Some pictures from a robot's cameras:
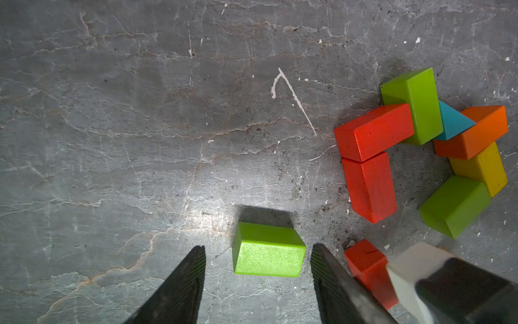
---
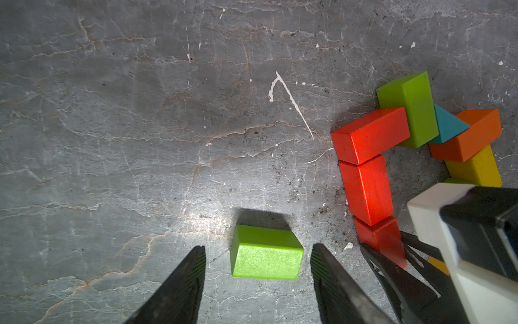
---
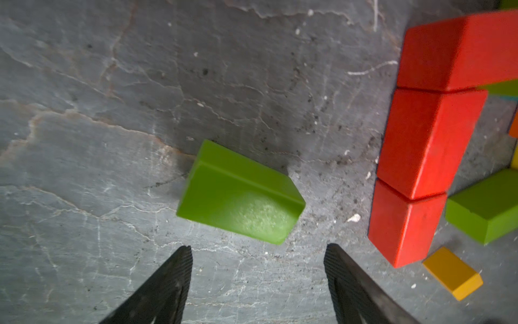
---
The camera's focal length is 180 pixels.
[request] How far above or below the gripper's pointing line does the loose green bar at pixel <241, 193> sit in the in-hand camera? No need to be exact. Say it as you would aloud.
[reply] Up: thirty-five millimetres
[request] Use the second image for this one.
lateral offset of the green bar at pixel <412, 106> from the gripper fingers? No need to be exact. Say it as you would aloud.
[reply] Right: one hundred forty-one millimetres
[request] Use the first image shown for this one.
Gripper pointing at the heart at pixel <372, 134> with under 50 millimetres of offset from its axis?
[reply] No
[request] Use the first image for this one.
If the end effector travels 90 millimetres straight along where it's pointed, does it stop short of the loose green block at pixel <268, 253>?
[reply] No
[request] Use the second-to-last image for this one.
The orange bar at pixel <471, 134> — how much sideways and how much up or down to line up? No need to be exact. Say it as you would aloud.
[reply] Right: two hundred twenty millimetres and up: twenty-three millimetres
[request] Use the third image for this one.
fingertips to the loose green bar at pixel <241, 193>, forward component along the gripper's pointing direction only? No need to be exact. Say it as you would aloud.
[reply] Seven millimetres
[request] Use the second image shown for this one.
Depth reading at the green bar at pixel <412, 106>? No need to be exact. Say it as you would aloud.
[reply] One hundred sixty-six millimetres
